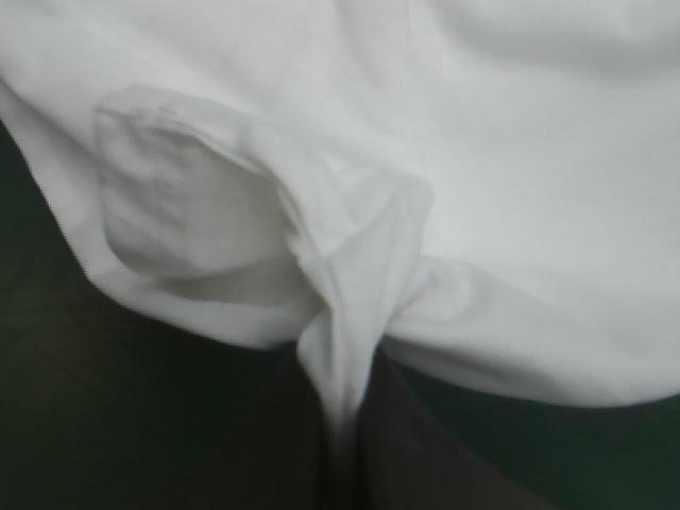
The spot at (71, 452) — depth (millimeters)? Format: JSON
Answer: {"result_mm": 202}
The spot at (19, 462) — depth (millimeters)? Format: JSON
Answer: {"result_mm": 200}
The spot at (149, 457) — depth (millimeters)? Format: JSON
Answer: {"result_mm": 206}
The spot at (22, 306) — depth (millimeters)? Format: JSON
Answer: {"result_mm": 191}
The spot at (199, 479) — depth (millimeters)? Format: JSON
Answer: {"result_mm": 64}
The spot at (20, 224) — depth (millimeters)? Format: JSON
Answer: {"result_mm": 186}
Distance between the spot at (199, 479) and the spot at (20, 224) please
Report lengths in millimeters. Format: JSON
Answer: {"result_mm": 158}
